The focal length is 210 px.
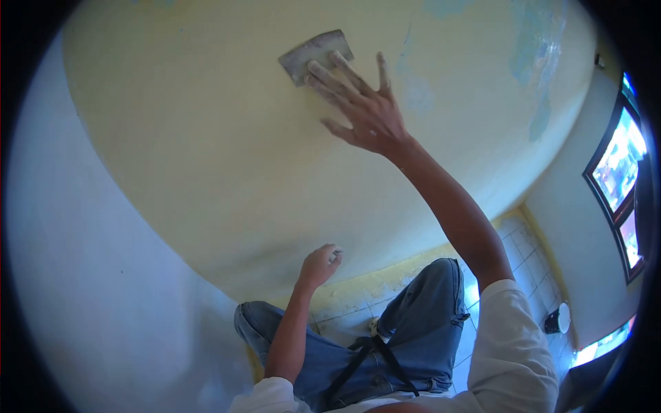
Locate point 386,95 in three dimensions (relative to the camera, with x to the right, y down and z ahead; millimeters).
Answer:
(88, -173, 284)

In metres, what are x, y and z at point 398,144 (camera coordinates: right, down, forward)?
(0.111, -0.101, 0.318)

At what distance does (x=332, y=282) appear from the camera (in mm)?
1091

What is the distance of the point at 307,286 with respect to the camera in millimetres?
493

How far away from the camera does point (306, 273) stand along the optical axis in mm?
524

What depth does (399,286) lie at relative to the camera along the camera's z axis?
3.698 feet

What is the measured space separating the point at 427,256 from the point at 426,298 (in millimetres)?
836

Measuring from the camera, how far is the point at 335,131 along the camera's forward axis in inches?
12.63

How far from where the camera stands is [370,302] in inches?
42.00

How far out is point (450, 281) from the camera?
0.498 meters

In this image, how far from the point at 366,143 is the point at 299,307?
1.255 feet

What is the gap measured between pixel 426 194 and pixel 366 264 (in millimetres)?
794

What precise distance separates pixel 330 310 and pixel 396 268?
1.504ft

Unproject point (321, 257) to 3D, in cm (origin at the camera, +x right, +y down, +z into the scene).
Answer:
(-2.0, 13.0, 54.4)

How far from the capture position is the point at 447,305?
0.463 metres

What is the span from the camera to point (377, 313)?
3.378 feet

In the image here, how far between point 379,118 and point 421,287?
0.490 meters
